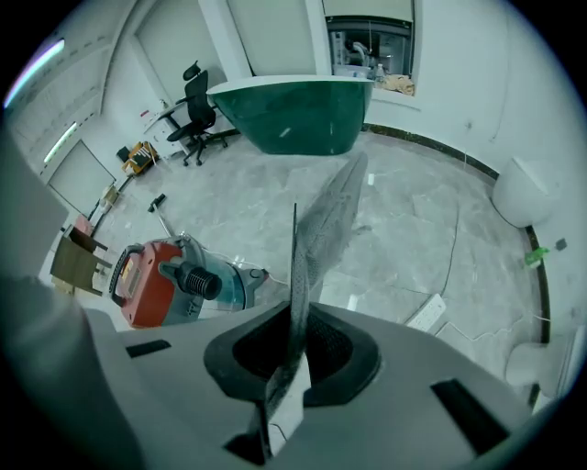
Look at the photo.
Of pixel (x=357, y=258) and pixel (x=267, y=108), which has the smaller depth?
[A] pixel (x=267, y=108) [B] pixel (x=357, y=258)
[B] pixel (x=357, y=258)

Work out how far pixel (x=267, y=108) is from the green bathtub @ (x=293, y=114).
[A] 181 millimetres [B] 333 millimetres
[A] 181 millimetres

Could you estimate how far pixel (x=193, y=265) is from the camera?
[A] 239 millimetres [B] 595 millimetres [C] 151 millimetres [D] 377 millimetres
[A] 239 millimetres

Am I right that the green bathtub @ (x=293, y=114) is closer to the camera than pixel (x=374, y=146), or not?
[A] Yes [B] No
[A] Yes

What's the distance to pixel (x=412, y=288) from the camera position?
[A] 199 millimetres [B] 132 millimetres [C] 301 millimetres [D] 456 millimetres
[D] 456 millimetres

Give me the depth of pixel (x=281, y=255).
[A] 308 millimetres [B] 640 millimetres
[B] 640 millimetres

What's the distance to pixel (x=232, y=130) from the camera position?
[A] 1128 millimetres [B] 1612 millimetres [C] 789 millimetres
[B] 1612 millimetres

